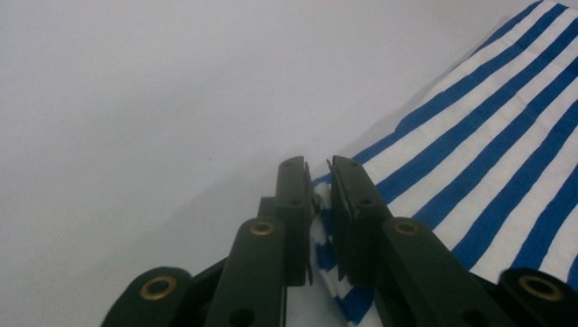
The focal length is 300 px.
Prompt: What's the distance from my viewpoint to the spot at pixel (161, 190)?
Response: Its depth is about 12 cm.

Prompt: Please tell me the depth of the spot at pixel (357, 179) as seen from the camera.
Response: Its depth is about 9 cm.

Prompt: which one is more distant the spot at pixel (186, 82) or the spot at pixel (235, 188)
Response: That would be the spot at pixel (186, 82).

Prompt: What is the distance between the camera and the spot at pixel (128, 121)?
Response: Somewhere near 13 cm.

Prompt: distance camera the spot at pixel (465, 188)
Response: I'd say 13 cm.

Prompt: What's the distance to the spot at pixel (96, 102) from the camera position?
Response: Roughly 13 cm from the viewpoint.

